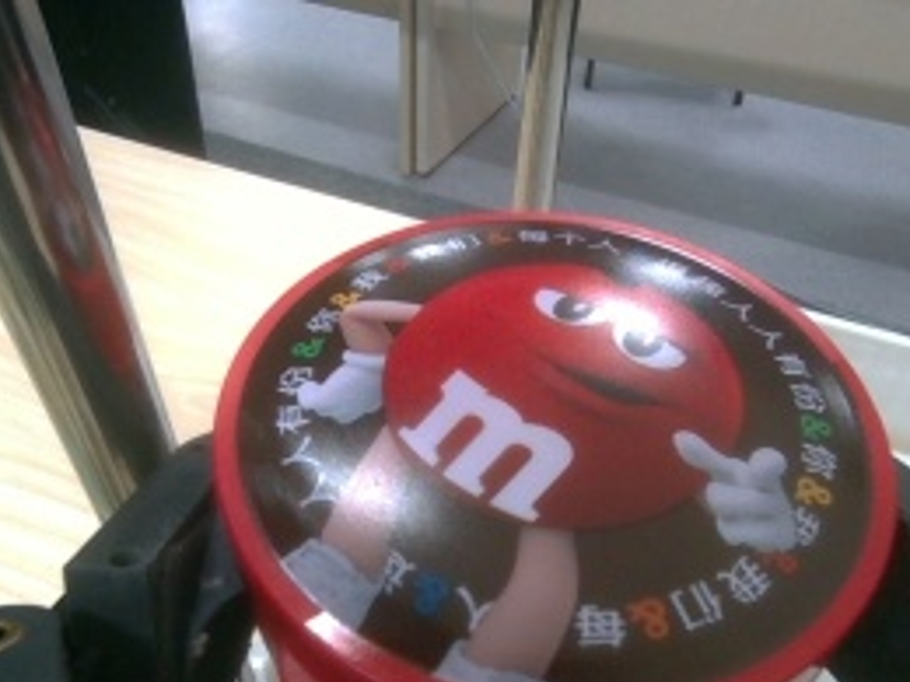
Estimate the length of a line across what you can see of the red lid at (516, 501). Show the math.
Physical span ≈ 6.4 cm
Edge pixels: (222, 501), (894, 501)
Span in the image = 894 − 222 = 672 px
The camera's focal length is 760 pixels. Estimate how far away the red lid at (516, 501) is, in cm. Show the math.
Distance from the camera = focal length × physical span / span in the image = 760 × 6.4 / 672 = 7.2 cm
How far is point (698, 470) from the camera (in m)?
0.073
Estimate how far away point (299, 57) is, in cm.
206.9
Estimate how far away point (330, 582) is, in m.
0.065
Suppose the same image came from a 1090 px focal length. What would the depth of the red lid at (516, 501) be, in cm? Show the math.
Distance from the camera = focal length × physical span / span in the image = 1090 × 6.4 / 672 = 10.4 cm
